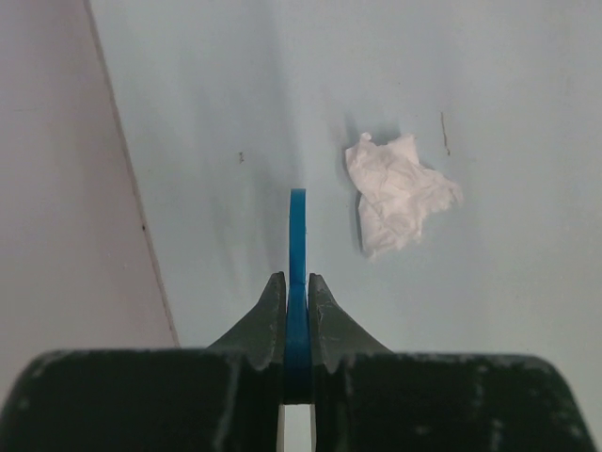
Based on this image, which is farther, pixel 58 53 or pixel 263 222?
pixel 58 53

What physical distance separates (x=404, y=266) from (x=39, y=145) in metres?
0.29

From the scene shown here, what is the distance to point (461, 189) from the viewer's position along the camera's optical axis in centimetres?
22.0

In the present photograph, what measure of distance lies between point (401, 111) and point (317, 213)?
0.279 ft

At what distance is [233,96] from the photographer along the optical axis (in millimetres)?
257

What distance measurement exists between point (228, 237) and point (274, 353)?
224 millimetres

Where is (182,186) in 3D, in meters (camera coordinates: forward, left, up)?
(0.290, 0.096, 0.033)

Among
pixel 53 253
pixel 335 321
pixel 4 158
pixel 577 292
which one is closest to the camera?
pixel 335 321

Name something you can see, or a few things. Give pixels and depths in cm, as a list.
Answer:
- scrap [400, 193]: 23.1 cm

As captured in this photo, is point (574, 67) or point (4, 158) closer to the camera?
point (574, 67)

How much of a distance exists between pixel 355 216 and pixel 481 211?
77mm

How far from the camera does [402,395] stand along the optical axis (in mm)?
32

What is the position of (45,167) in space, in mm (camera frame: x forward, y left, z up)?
(288, 204, 49)

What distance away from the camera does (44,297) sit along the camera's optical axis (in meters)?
0.28

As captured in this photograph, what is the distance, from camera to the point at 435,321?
24.5 cm

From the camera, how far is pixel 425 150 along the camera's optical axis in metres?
0.22

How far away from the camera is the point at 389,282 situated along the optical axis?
250mm

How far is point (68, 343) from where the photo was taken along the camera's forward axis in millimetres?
294
